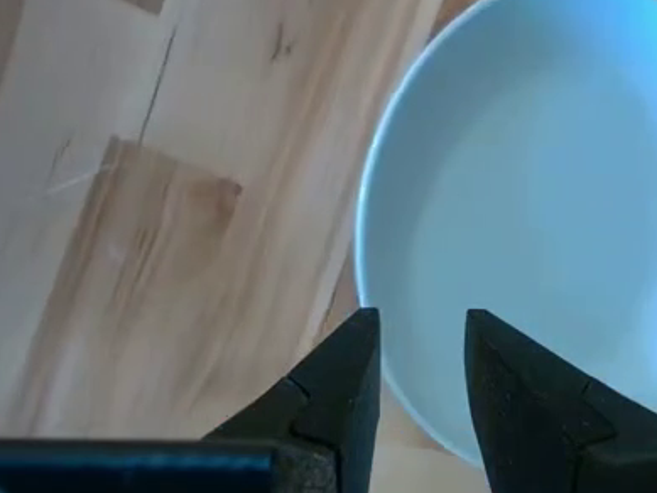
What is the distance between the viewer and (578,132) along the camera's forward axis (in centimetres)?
22.9

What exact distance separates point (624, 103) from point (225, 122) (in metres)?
0.175

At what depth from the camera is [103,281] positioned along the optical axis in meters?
0.180

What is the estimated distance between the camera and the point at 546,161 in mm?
225

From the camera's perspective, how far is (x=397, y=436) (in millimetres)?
224

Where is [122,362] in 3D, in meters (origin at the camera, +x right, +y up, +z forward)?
(-0.067, -0.038, 0.185)

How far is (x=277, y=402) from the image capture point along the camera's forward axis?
0.068 metres

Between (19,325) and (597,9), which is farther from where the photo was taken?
(597,9)

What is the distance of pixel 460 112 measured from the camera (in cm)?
20.5

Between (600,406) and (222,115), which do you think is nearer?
(600,406)

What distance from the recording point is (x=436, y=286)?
216mm

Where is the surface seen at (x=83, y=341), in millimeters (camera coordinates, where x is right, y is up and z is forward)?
(-77, -30, 181)

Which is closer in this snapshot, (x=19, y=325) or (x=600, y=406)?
(x=600, y=406)

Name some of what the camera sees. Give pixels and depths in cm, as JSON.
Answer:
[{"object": "plate", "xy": [563, 184], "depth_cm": 23.0}]

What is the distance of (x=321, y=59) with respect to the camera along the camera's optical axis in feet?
0.632

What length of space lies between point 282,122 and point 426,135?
0.052 m

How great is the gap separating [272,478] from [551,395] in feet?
0.152
